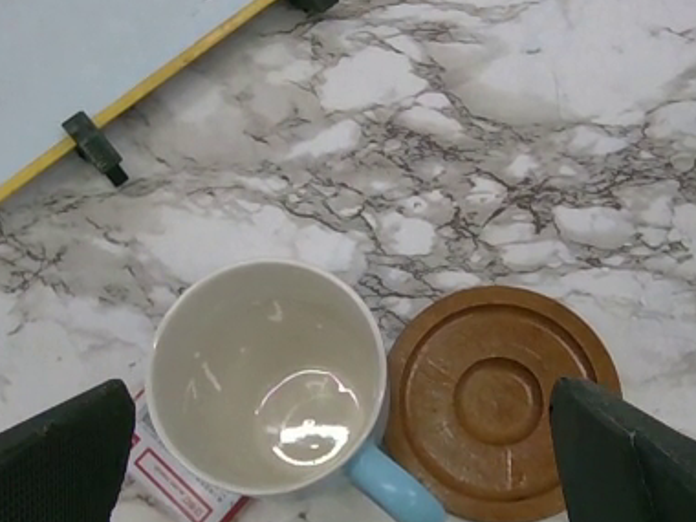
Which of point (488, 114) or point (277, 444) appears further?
point (488, 114)

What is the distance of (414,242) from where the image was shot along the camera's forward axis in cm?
36.4

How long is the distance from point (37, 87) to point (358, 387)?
21.9 cm

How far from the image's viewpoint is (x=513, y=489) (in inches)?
12.02

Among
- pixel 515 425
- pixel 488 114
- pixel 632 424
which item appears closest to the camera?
pixel 632 424

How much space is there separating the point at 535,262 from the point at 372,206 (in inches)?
3.46

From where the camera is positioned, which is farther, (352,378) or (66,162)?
(66,162)

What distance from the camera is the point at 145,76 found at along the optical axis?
15.00 inches

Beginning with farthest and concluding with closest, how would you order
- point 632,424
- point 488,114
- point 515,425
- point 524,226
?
1. point 488,114
2. point 524,226
3. point 515,425
4. point 632,424

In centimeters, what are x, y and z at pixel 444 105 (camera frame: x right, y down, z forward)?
(5.2, -8.4, 39.3)

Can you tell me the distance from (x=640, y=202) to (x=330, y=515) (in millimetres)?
216

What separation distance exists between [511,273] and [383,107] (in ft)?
0.39

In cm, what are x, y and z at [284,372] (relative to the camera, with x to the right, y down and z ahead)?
(-2.9, 5.2, 33.4)

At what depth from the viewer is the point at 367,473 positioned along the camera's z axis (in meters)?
0.23

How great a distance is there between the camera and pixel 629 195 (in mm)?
360

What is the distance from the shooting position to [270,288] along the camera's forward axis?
0.887ft

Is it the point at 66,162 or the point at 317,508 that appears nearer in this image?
the point at 317,508

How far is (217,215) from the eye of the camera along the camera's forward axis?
38.3 cm

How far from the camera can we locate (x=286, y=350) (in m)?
0.32

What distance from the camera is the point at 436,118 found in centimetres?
39.0

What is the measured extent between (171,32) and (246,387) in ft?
0.63

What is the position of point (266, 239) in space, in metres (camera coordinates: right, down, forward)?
(-0.042, -0.011, 0.374)

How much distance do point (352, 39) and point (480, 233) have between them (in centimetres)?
14.0
